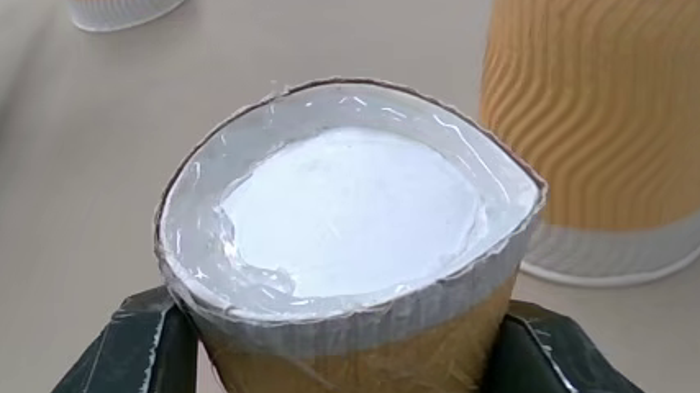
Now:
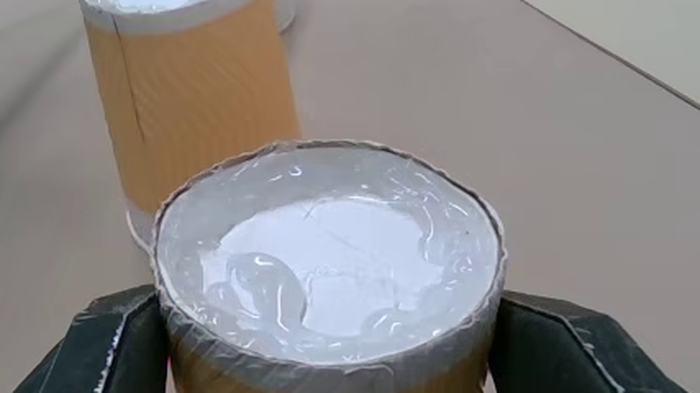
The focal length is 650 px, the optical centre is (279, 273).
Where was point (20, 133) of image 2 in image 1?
out of view
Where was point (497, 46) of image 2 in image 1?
out of view
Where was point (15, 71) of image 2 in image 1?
out of view
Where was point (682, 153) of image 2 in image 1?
hidden
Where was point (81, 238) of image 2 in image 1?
[56, 192]
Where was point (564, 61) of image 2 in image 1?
out of view
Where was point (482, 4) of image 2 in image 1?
out of view
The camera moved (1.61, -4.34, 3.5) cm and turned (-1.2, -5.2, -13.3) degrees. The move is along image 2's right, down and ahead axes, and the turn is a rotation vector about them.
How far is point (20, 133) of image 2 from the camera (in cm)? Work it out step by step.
In image 1: out of view, so can't triangulate
Depth: about 29.8 cm
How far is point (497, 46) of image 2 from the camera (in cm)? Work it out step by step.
In image 1: out of view, so can't triangulate
Depth: about 30.9 cm
